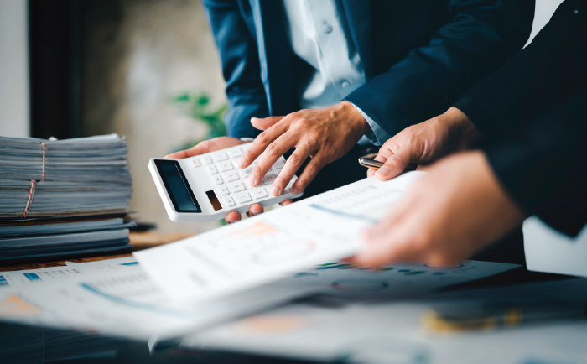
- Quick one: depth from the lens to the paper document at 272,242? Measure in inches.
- About 14.6 inches
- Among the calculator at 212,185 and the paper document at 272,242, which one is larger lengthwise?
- The paper document
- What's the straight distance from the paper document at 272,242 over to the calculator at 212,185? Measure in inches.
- About 10.0 inches
